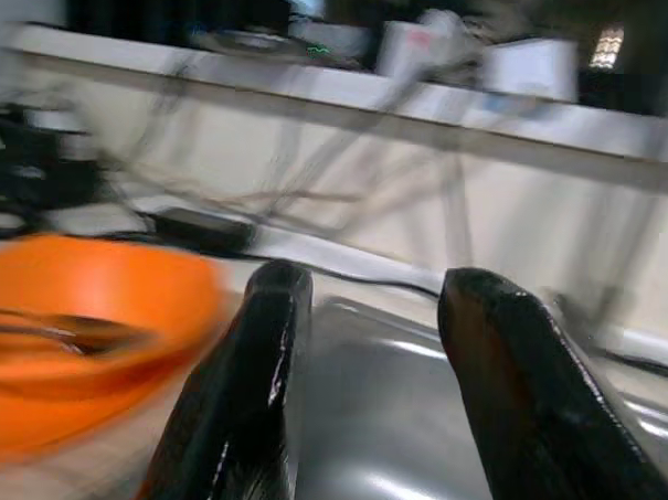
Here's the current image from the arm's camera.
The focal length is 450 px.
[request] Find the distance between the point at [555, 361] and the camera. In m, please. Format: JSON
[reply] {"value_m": 0.064}
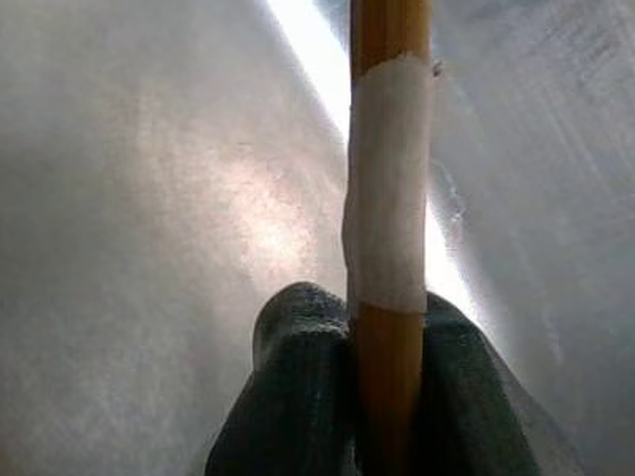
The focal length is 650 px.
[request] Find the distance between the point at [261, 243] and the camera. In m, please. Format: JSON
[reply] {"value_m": 0.275}
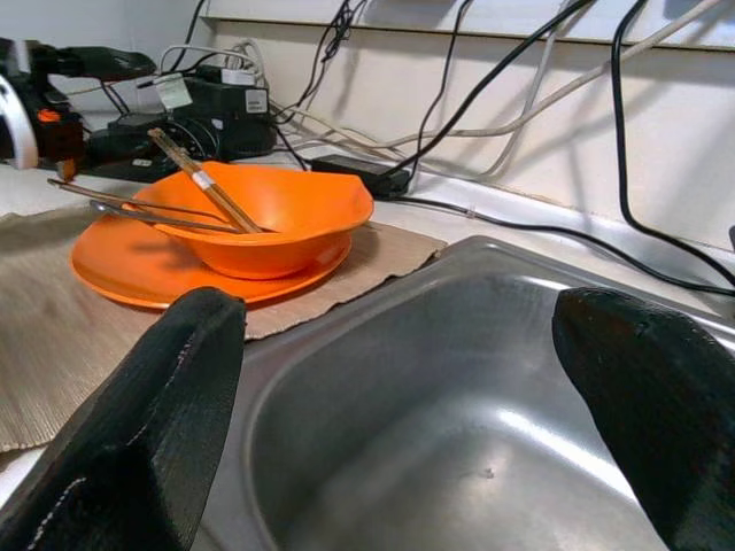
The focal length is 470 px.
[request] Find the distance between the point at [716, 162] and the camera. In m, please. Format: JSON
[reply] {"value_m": 0.414}
